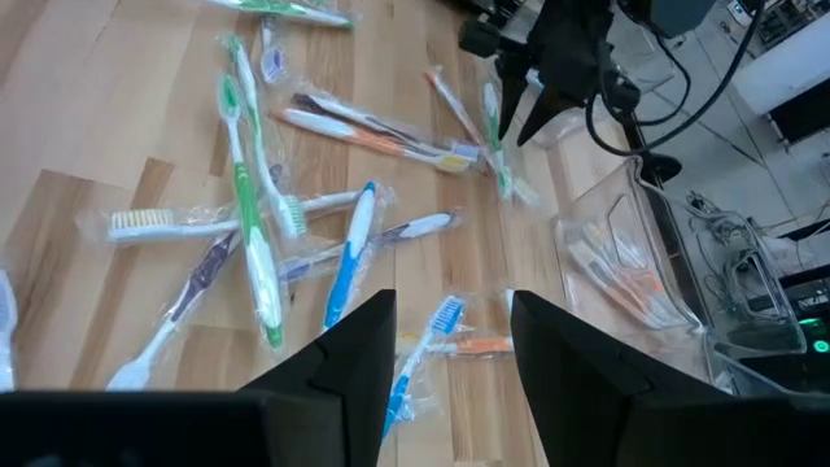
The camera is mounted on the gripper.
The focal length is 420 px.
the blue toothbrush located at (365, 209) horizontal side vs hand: left
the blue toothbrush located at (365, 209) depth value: 30.3 cm
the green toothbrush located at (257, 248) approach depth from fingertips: 13.1 cm
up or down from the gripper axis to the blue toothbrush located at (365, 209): down
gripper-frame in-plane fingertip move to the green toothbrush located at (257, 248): 10.2 cm to the left, then 3.7 cm down
